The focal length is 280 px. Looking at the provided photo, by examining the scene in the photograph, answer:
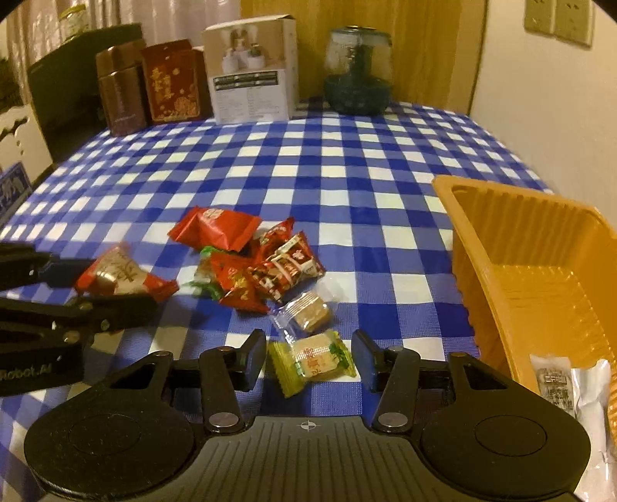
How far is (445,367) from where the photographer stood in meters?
0.082

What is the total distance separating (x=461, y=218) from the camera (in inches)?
6.03

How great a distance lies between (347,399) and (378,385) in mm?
64

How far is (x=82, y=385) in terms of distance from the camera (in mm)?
143

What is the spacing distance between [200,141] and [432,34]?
0.513m

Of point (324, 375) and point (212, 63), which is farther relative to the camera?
point (212, 63)

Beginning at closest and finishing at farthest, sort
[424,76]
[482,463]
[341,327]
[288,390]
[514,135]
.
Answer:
[482,463], [288,390], [341,327], [514,135], [424,76]

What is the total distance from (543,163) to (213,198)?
1.627ft

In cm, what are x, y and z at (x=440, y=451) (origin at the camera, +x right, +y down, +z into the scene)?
(2.7, 3.7, 4.5)

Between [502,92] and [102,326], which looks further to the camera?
[502,92]

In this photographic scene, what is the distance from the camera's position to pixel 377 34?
1.145 ft

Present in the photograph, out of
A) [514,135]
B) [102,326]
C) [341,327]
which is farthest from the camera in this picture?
[514,135]

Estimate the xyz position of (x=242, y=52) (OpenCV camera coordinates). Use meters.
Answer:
(-0.101, -0.337, 0.354)

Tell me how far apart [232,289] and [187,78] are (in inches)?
17.99

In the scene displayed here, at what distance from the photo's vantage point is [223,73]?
1.254 ft

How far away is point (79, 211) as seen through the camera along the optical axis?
28.4 centimetres

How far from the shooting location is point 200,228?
0.217 m

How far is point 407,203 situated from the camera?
0.277m

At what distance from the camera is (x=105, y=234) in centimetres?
25.1

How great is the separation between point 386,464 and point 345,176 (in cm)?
30.4

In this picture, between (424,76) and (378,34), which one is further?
(424,76)

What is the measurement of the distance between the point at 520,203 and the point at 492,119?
16.84 inches

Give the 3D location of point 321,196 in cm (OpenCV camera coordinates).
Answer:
(1.5, -7.1, 28.3)
